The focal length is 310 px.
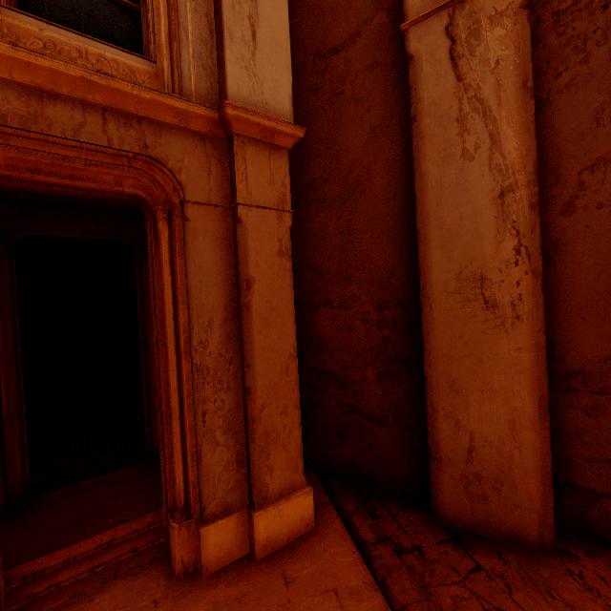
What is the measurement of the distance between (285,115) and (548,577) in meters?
5.30

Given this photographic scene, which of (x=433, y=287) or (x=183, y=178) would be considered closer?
(x=183, y=178)

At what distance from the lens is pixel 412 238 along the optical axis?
3.92 metres

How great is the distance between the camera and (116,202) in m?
4.15

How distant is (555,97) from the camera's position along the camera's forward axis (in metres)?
3.17

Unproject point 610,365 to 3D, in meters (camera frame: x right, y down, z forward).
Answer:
(3.03, 0.59, 3.04)

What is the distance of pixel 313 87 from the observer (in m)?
4.54

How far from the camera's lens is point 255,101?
325cm

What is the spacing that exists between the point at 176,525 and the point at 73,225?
4.19m

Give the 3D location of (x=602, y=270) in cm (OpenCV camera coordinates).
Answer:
(296, -35, 304)

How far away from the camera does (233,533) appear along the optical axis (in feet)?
10.4

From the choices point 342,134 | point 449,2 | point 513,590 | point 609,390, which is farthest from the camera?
point 342,134

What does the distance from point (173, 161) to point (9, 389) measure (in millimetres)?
3696

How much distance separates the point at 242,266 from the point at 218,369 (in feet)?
3.62

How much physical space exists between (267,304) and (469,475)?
2923 mm

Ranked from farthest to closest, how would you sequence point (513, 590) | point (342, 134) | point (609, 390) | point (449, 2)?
point (342, 134)
point (449, 2)
point (609, 390)
point (513, 590)

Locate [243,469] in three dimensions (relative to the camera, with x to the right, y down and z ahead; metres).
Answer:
(-0.67, 1.77, 3.31)

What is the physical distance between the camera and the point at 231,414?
10.6 feet

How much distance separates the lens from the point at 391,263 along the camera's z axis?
13.3 feet

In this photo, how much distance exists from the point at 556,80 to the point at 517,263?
1.97m

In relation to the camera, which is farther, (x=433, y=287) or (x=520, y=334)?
(x=433, y=287)

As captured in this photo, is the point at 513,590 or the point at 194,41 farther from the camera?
the point at 194,41

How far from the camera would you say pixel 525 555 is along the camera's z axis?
305cm
